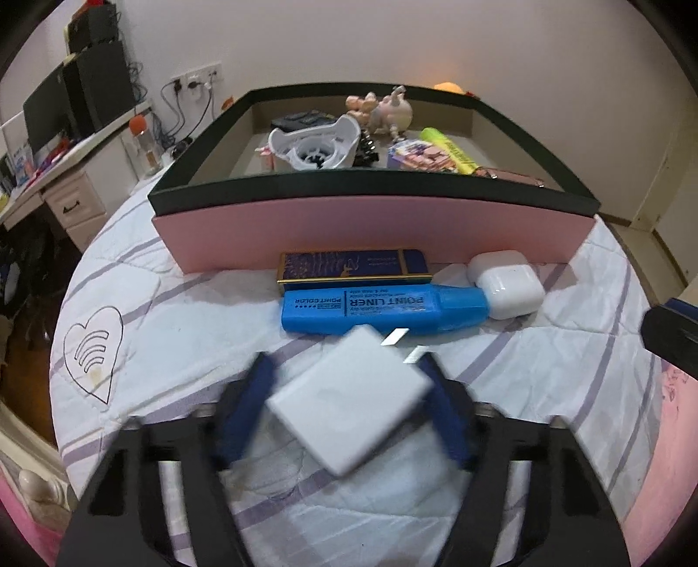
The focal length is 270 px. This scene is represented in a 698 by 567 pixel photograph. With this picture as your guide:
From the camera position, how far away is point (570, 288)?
0.139 metres

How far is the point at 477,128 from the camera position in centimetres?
25.8

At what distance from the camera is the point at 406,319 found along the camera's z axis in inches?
4.60

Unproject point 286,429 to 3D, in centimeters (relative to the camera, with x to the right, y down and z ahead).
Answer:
(-2.3, 5.8, 9.7)

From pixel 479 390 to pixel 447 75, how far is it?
1248 mm

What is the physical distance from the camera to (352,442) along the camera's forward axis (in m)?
0.081

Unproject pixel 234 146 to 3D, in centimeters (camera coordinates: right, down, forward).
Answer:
(-10.2, -13.3, 21.5)

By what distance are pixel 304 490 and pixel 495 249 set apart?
159 mm

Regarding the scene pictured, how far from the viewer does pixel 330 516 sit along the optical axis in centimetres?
7.4

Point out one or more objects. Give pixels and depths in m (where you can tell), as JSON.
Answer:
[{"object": "blue highlighter", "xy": [384, 307], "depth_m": 0.120}, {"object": "yellow highlighter", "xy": [449, 150]}, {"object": "white plug-in charger", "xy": [349, 403], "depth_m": 0.089}, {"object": "dark blue box", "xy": [353, 266], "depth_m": 0.134}, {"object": "pink tray", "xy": [371, 227], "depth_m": 0.129}, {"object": "white earbud case", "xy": [506, 284], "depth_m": 0.122}]

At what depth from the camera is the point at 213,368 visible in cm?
11.1

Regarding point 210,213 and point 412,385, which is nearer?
point 412,385

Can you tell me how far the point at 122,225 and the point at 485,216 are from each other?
0.912 feet

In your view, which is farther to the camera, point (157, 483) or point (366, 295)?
point (366, 295)

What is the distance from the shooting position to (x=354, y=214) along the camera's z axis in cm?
12.2

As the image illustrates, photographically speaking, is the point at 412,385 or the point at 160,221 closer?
the point at 412,385

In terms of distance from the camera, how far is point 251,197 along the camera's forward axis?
0.112 meters

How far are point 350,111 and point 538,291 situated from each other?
0.223m
